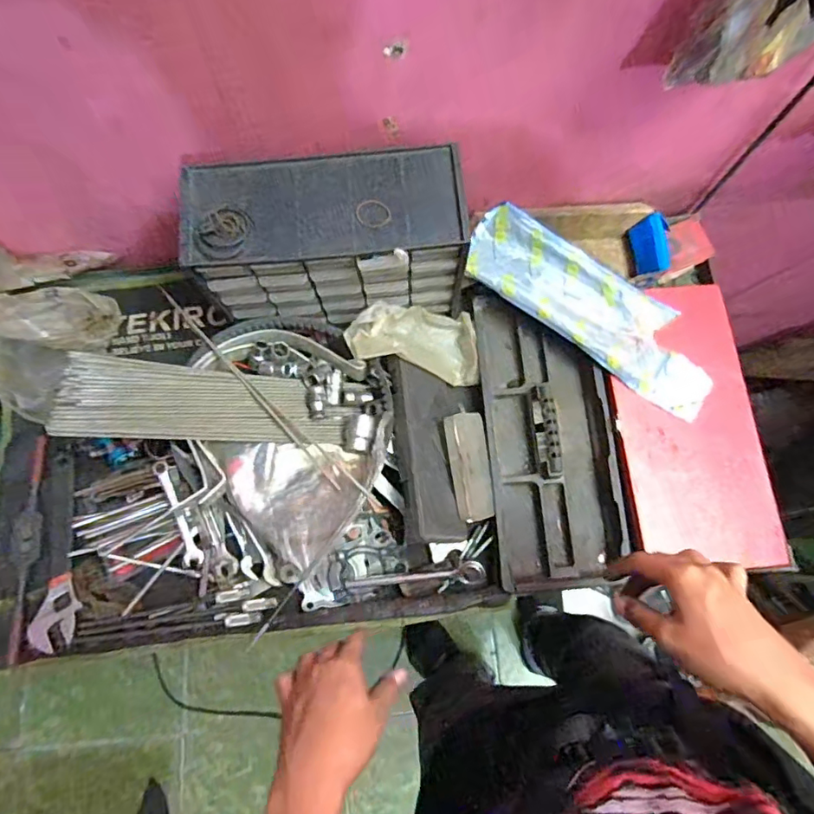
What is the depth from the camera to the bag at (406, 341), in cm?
66.5
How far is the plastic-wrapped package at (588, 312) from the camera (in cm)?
67.4
